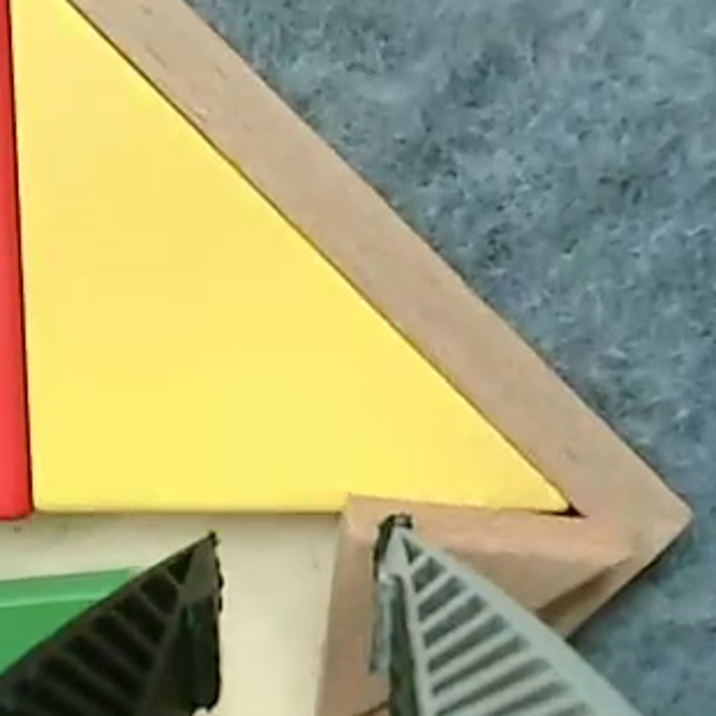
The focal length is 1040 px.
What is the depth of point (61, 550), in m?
0.141
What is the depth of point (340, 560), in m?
0.126
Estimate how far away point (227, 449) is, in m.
0.130
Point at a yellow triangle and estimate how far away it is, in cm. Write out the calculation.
Location: (213, 373)
Endpoints: (32, 484), (291, 228)
Apparent span = sqrt((291 - 32)**2 + (484 - 228)**2) = 364 px
Physical span ~ 4.5 cm
Distance = focal length * physical span / apparent span = 1040 * 4.5 / 364 = 12.9 cm
